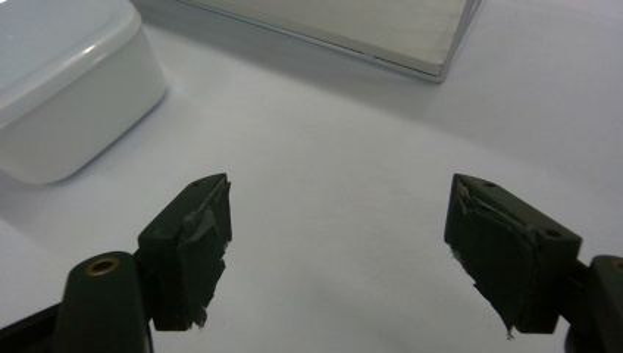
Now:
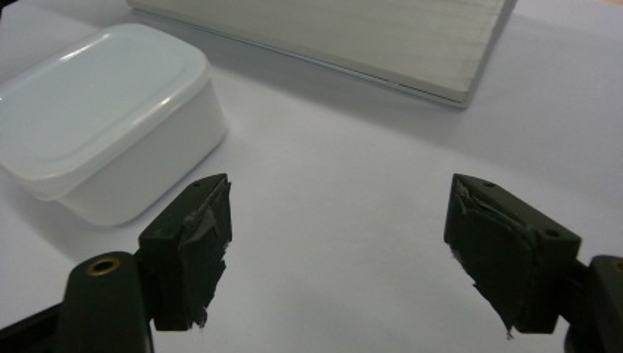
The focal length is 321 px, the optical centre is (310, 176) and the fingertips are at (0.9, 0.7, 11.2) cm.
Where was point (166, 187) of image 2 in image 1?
[105, 147]
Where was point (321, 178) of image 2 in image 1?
[283, 149]
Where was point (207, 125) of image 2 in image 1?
[146, 83]
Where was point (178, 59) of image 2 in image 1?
[105, 9]
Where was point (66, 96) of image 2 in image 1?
out of view
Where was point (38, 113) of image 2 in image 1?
out of view
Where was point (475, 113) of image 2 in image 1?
[451, 88]
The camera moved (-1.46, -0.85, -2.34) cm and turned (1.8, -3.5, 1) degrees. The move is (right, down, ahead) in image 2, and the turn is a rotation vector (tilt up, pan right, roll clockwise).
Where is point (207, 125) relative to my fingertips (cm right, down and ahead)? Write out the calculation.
Same point in image 1: (146, 83)
Lens distortion: small
Without the rotation = (146, 83) rotated by (-1.8, 3.5, -1) degrees = (170, 99)
Parallax in x = 170 - 207 = -37 px
Pixels from centre = 170 - 310 = -140 px
Depth = (focal length × move right - pixels from centre × move ahead) / parallax = (321 × (-1.46) - (-140) × (-2.34)) / (-37) = (-468.66 - 327.6) / (-37) = -796.26 / (-37) = 21.5 cm
Right of the camera = (x - centre x) × depth / focal length = (207 - 310) × 21.5 / 321 = -6.9 cm
Down from the camera = (y - centre y) × depth / focal length = (125 - 176) × 21.5 / 321 = -3.4 cm
From the fingertips = (right, down, depth) - fingertips = (-6.9, -3.4, 21.5) - (0.9, 0.7, 11.2) = (-7.8, -4.1, 10.3) cm
If I closed now, would that point be between the fingertips? no
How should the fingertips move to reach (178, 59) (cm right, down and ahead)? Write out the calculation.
Same point in image 1: (105, 9)
Lens distortion: small
Without the rotation = (105, 9) rotated by (-1.8, 3.5, -1) degrees = (132, 31)
Parallax in x = 132 - 178 = -46 px
Pixels from centre = 132 - 310 = -178 px
Depth = (focal length × move right - pixels from centre × move ahead) / parallax = (321 × (-1.46) - (-178) × (-2.34)) / (-46) = (-468.66 - 416.52) / (-46) = -885.18 / (-46) = 19.2 cm
Right of the camera = (x - centre x) × depth / focal length = (178 - 310) × 19.2 / 321 = -7.9 cm
Down from the camera = (y - centre y) × depth / focal length = (59 - 176) × 19.2 / 321 = -7.0 cm
From the fingertips = (right, down, depth) - fingertips = (-7.9, -7.0, 19.2) - (0.9, 0.7, 11.2) = (-8.8, -7.7, 8.0) cm
If I closed now, would that point be between the fingertips? no
